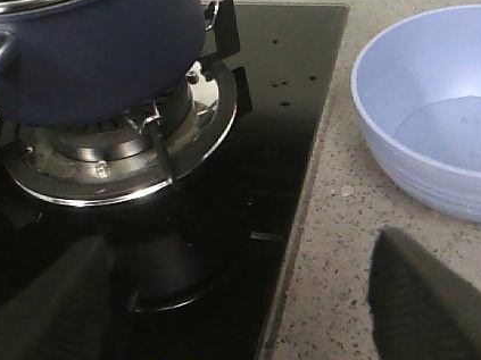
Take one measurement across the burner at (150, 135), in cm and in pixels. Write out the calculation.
Physical span: about 16.2 cm
Endpoints: (13, 180), (235, 108)
Span in the image = sqrt((235 - 13)^2 + (180 - 108)^2) = 233 px
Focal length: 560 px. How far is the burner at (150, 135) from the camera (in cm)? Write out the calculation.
Distance from the camera = focal length * physical span / span in the image = 560 * 16.2 / 233 = 38.9 cm
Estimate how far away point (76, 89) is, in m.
0.31
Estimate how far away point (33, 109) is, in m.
0.32
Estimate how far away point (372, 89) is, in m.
0.34
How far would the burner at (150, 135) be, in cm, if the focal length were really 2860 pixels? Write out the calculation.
Distance from the camera = focal length * physical span / span in the image = 2860 * 16.2 / 233 = 198.8 cm
